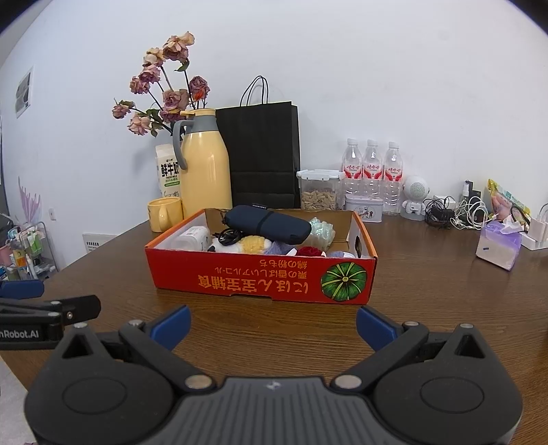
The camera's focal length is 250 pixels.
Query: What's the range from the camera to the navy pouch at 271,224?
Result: That's 40.1 cm.
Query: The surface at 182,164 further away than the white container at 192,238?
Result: yes
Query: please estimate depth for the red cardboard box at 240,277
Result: Roughly 33.6 cm.
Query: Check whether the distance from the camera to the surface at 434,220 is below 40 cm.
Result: no
